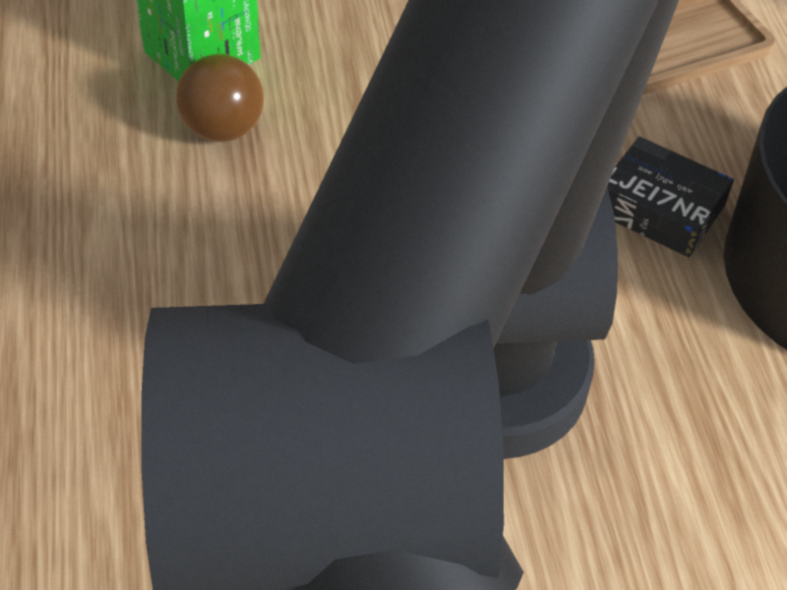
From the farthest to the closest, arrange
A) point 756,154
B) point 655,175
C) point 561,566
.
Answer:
point 655,175, point 756,154, point 561,566

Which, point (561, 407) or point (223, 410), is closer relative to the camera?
point (223, 410)

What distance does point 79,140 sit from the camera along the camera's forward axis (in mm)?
1011

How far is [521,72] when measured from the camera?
1.334ft

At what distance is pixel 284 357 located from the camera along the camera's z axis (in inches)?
15.92

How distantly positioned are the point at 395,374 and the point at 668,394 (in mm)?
513

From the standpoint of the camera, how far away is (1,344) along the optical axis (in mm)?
885

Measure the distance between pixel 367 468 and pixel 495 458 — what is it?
1.53 inches

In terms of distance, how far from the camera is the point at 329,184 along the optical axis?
0.43 meters

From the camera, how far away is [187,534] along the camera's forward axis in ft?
1.29

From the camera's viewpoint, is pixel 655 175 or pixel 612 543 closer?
pixel 612 543

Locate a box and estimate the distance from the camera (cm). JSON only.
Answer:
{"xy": [666, 196], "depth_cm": 95.4}

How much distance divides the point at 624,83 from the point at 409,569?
0.842ft

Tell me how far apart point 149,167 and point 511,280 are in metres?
0.62

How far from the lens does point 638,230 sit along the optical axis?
96.6cm

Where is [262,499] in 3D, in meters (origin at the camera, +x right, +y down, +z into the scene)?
(-0.039, 0.061, 0.392)

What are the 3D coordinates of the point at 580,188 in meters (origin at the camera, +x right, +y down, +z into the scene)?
(0.092, -0.052, 0.641)

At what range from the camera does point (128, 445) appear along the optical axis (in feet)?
2.75
